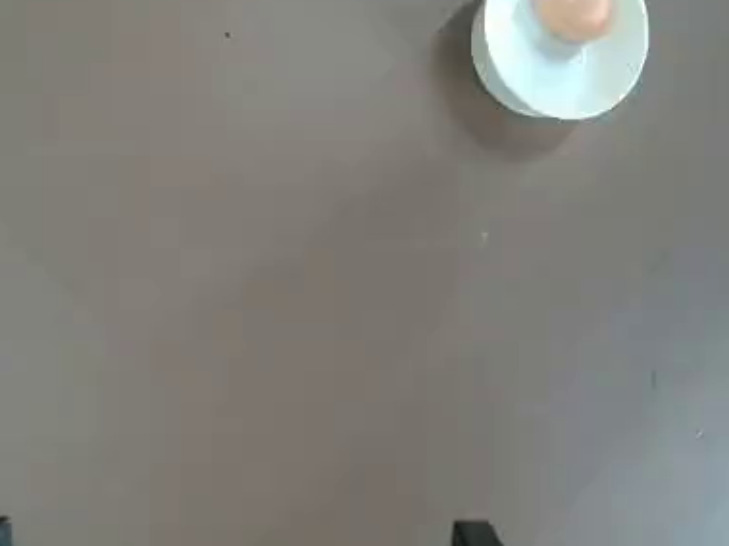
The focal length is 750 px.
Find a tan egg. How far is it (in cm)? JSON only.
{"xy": [574, 0], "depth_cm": 49.2}
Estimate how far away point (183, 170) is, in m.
0.486
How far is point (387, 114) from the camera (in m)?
0.510
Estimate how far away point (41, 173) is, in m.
0.469
